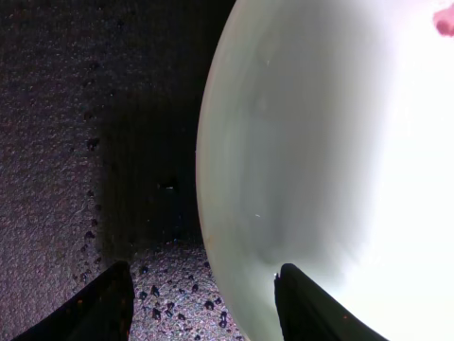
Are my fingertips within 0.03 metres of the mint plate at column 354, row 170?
No.
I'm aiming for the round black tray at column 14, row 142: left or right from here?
Left.
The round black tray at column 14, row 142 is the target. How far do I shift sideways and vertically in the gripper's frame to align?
61 millimetres to the left, 37 millimetres up.
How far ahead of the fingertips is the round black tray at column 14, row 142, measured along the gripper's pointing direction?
Approximately 22 millimetres.
